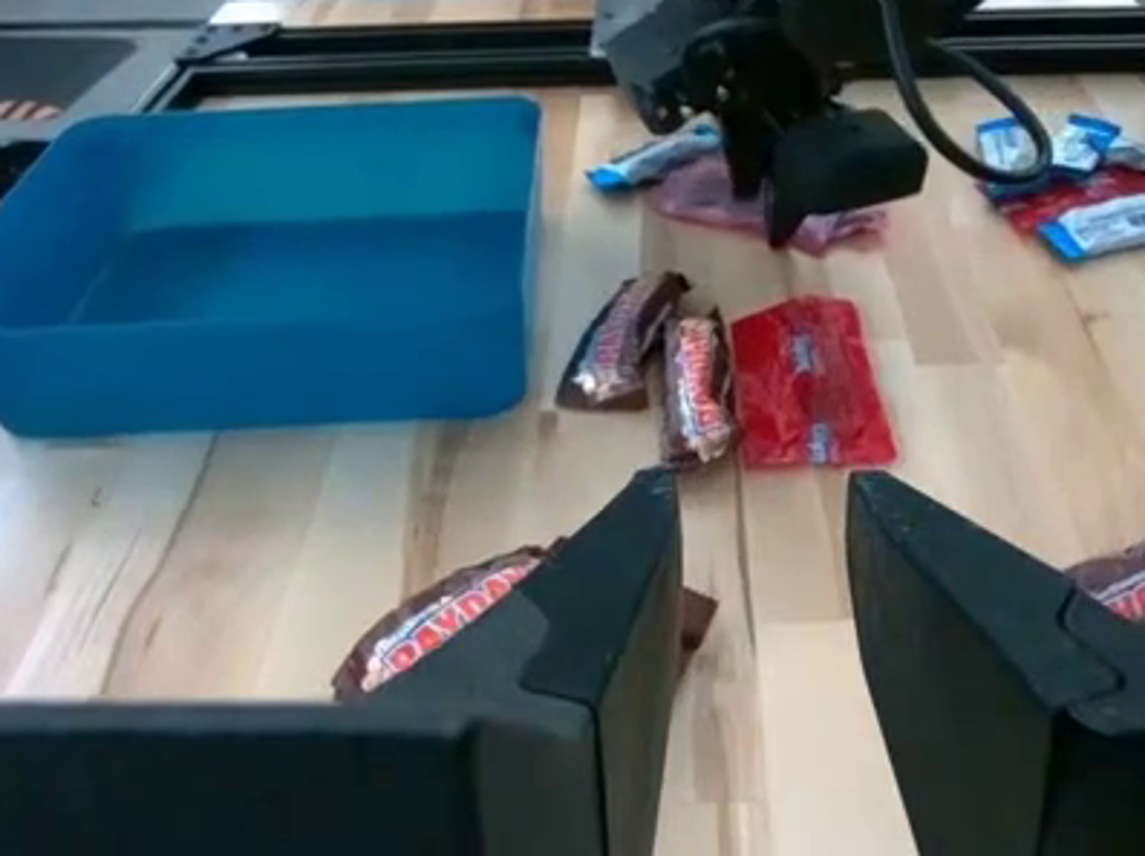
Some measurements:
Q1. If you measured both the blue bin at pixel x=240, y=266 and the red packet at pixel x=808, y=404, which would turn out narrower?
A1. red packet

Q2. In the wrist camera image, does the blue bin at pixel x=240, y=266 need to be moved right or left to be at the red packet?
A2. right

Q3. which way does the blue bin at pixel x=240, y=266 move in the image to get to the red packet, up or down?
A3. down

